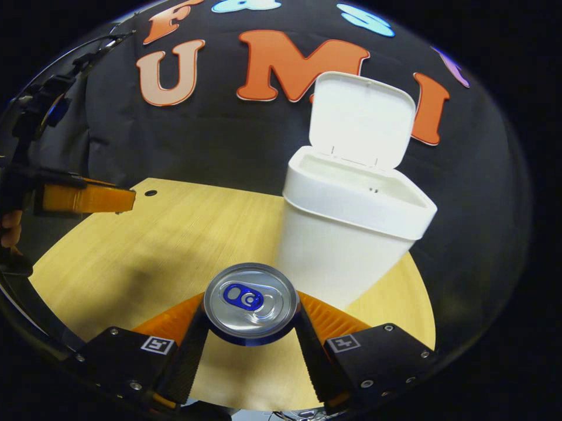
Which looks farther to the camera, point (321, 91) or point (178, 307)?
point (321, 91)

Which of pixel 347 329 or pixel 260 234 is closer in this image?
pixel 347 329

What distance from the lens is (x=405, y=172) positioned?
54.4cm

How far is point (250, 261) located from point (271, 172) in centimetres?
35.7

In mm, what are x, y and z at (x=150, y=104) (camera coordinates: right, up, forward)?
(-445, 451, 449)

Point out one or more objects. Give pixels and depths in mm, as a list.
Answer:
- pop can [251, 301]: 105 mm

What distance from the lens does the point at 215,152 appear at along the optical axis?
59.7cm

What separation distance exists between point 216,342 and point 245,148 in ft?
1.96

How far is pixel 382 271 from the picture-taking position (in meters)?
0.24

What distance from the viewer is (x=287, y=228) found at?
0.853 feet

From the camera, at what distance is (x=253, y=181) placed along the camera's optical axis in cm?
67.5

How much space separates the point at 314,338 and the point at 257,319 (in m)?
0.04

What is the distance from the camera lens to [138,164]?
24.55 inches

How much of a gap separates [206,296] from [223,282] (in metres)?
0.02

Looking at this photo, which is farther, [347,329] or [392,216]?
[392,216]

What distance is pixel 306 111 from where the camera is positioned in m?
0.46

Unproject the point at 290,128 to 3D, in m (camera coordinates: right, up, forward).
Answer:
(0.037, 0.270, 0.504)

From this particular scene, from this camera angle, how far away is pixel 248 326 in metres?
0.09
